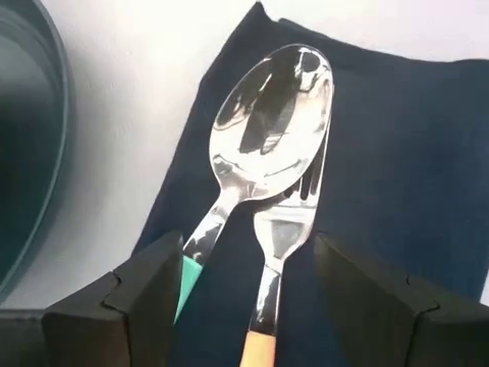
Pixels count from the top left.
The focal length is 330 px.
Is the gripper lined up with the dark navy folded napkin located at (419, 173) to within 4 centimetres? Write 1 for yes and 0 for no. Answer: 0
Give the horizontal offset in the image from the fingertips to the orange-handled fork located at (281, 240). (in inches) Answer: right by 0.6 inches
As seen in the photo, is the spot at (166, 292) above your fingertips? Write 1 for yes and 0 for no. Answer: 0
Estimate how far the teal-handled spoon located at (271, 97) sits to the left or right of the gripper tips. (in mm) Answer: right by 12 millimetres
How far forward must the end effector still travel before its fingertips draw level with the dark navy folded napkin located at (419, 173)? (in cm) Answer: 2.1 centimetres
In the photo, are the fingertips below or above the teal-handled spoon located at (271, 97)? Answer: below
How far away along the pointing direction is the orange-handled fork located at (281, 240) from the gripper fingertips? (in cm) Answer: 1.5 centimetres
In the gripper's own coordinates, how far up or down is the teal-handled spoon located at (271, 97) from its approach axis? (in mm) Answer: up by 42 millimetres
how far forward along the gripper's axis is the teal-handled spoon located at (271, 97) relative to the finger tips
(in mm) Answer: 44 millimetres
